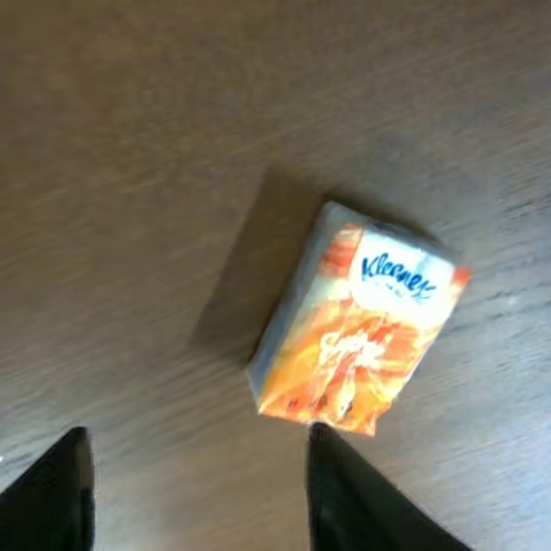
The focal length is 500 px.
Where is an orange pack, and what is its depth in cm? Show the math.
Location: (377, 285)
Endpoints: (284, 299), (418, 362)
Apparent size = √((418 − 284)² + (362 − 299)²) = 148 px
Real size ≈ 5.0 cm
Distance = focal length × real size / apparent size = 500 × 5.0 / 148 = 16.9 cm
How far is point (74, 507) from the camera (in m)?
0.08
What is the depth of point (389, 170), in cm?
16.7
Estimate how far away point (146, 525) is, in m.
0.23
